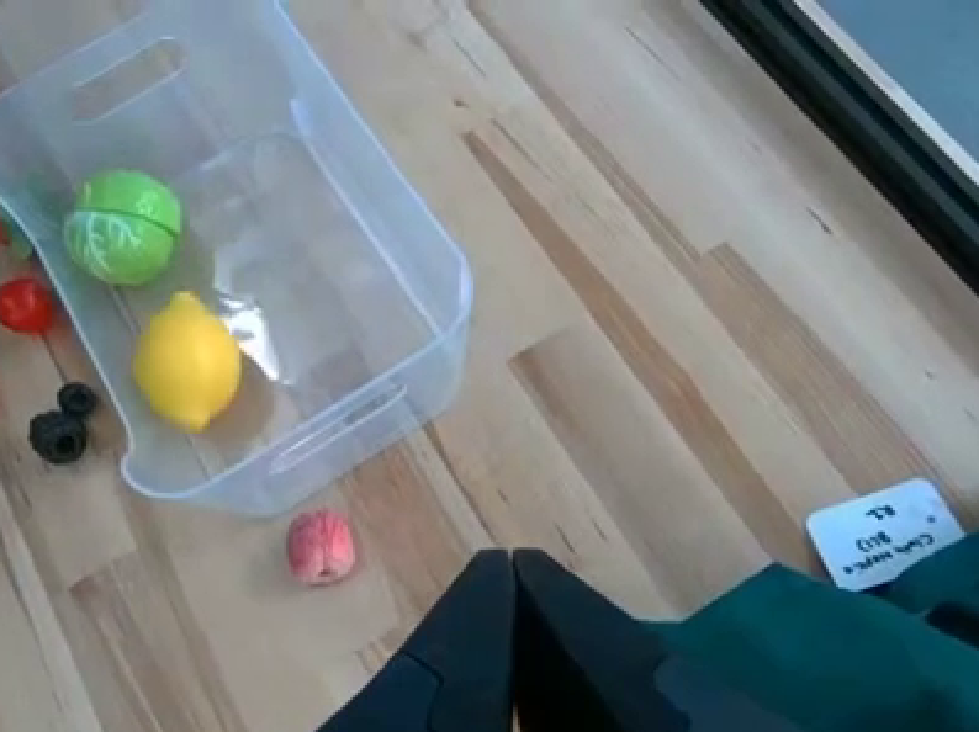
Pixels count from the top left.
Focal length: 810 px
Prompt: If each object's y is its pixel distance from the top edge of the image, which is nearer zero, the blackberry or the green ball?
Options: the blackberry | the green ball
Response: the green ball

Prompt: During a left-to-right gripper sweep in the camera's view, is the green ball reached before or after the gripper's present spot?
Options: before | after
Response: before

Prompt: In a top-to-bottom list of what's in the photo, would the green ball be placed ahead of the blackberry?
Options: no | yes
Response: yes

